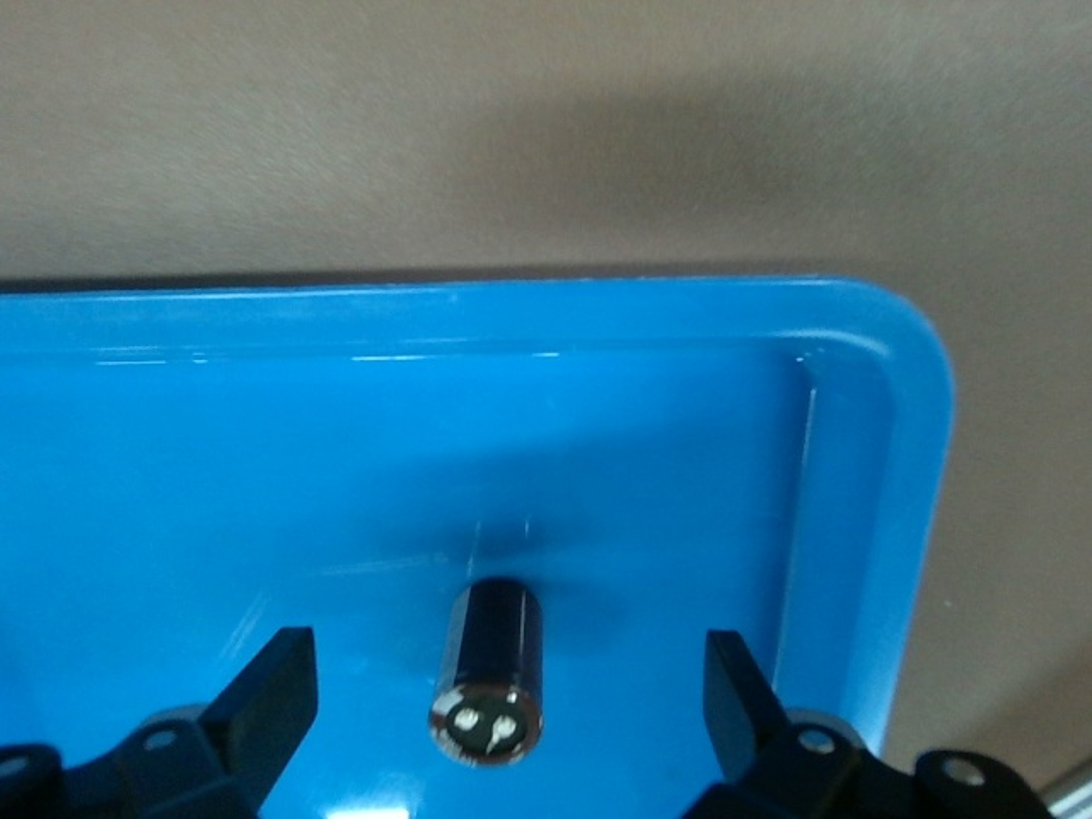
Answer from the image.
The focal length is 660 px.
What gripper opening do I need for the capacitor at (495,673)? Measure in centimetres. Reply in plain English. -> The true width of the capacitor at (495,673) is 2.8 centimetres.
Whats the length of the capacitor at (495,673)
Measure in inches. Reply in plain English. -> From one end to the other, the capacitor at (495,673) is roughly 2.1 inches.
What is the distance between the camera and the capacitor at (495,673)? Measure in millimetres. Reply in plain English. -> The capacitor at (495,673) sits 175 millimetres from the camera.
